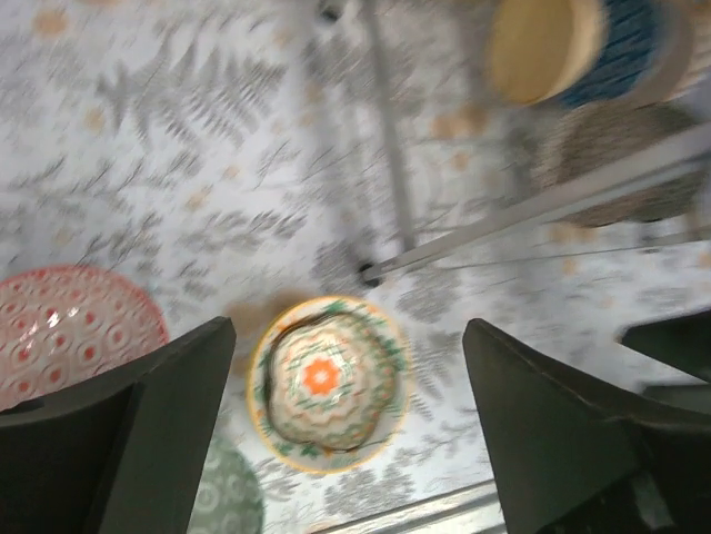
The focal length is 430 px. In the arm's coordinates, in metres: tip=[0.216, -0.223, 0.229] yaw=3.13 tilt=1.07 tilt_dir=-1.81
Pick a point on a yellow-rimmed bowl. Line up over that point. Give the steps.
Yellow-rimmed bowl: at (304, 456)
Going straight down, the gripper lands at: (264, 332)
Error right in the image ≈ 0.031 m
Error up in the image ≈ -0.086 m
Image right, in the arm's axes = (cos(yaw), sin(yaw)) = (cos(3.13), sin(3.13)) = (-1.000, 0.012)
Image up, in the arm's axes = (-sin(yaw), cos(yaw)) = (-0.012, -1.000)
Move = error right * image right + error up * image up = 0.031 * (-1.000, 0.012) + (-0.086) * (-0.012, -1.000) = (-0.030, 0.086) m
Target = tip + move = (0.216, -0.223) + (-0.030, 0.086) = (0.186, -0.137) m
Distance to move = sqrt((-0.030)^2 + 0.086^2) = 0.091 m
Lined up before moving (within 0.02 m)? 0.091 >= 0.02, so no
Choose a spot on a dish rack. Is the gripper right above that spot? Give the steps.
Dish rack: at (674, 156)
Going straight down, the gripper lands at: (264, 332)
Error right in the image ≈ 0.087 m
Error up in the image ≈ 0.052 m
Image right, in the arm's axes = (cos(yaw), sin(yaw)) = (cos(3.13), sin(3.13)) = (-1.000, 0.012)
Image up, in the arm's axes = (-sin(yaw), cos(yaw)) = (-0.012, -1.000)
Move = error right * image right + error up * image up = 0.087 * (-1.000, 0.012) + 0.052 * (-0.012, -1.000) = (-0.088, -0.051) m
Target = tip + move = (0.216, -0.223) + (-0.088, -0.051) = (0.128, -0.274) m
Distance to move = sqrt((-0.088)^2 + (-0.051)^2) = 0.102 m
Lined up (within 0.02 m)? 0.102 >= 0.02, so no
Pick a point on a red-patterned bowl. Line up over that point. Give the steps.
Red-patterned bowl: at (74, 323)
Going straight down, the gripper lands at: (264, 332)
Error right in the image ≈ -0.124 m
Error up in the image ≈ 0.007 m
Image right, in the arm's axes = (cos(yaw), sin(yaw)) = (cos(3.13), sin(3.13)) = (-1.000, 0.012)
Image up, in the arm's axes = (-sin(yaw), cos(yaw)) = (-0.012, -1.000)
Move = error right * image right + error up * image up = -0.124 * (-1.000, 0.012) + 0.007 * (-0.012, -1.000) = (0.124, -0.008) m
Target = tip + move = (0.216, -0.223) + (0.124, -0.008) = (0.340, -0.231) m
Distance to move = sqrt(0.124^2 + (-0.008)^2) = 0.124 m
Lined up before moving (within 0.02 m)? 0.124 >= 0.02, so no
